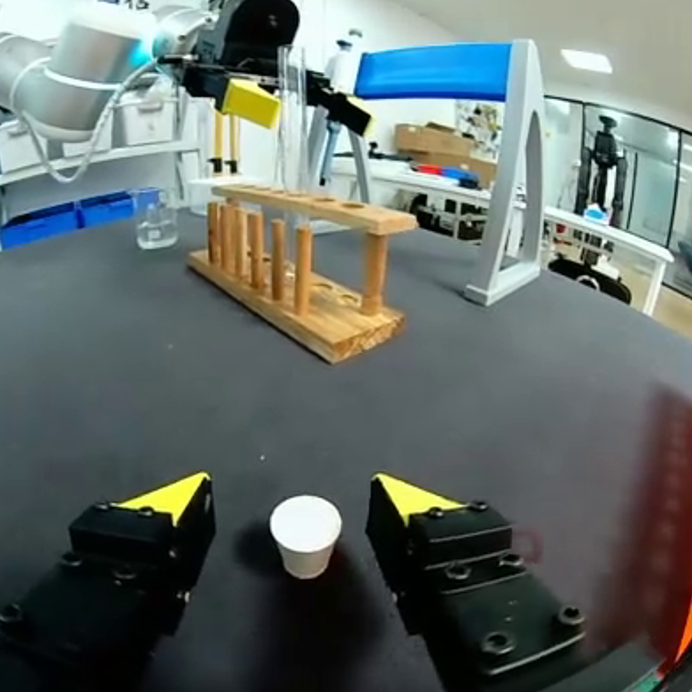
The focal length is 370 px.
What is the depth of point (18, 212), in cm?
169.6
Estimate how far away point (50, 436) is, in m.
0.160
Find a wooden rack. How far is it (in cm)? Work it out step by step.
Pixel: (339, 322)
Opposite edges: (287, 333), (316, 197)
Size in pixels = √((316 − 287)² + (333 − 197)²) = 139 px
Actual size ≈ 9.7 cm
Distance from the camera = focal length × actual size ÷ size in pixels = 370 × 9.7 ÷ 139 = 25.8 cm
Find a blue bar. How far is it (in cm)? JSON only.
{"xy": [472, 73], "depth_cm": 27.1}
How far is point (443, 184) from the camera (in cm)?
181.1
